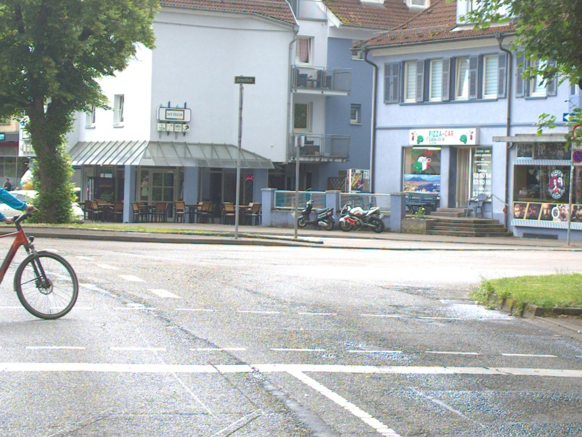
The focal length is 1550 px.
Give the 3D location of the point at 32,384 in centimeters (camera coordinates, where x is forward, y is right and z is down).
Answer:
(1128, -188, 120)

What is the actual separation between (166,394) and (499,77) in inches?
1874

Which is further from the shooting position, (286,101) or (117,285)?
(286,101)

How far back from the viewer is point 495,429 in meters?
9.78

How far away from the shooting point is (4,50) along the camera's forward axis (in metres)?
44.8

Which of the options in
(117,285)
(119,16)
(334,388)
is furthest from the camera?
(119,16)

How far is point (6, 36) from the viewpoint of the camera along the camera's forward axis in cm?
4717

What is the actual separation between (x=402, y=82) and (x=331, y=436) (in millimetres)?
53012

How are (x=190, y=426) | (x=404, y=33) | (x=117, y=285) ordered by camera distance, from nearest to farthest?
(x=190, y=426) < (x=117, y=285) < (x=404, y=33)

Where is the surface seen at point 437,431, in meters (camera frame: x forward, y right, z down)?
(9.60, 0.90, 1.31)

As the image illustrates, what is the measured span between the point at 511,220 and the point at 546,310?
38.2m

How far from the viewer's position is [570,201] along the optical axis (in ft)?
182

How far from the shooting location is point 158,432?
9.32 m

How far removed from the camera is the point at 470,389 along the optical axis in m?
11.6

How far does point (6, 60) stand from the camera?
4504 centimetres

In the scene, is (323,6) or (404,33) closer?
(404,33)

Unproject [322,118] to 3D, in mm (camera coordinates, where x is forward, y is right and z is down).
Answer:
(68066, 1399, -4361)

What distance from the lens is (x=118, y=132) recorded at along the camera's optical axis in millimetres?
67021

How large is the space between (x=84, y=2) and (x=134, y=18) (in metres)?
3.34

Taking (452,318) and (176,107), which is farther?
(176,107)

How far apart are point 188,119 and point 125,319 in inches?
1877

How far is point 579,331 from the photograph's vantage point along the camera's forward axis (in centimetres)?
1676

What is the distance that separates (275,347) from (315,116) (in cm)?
5522
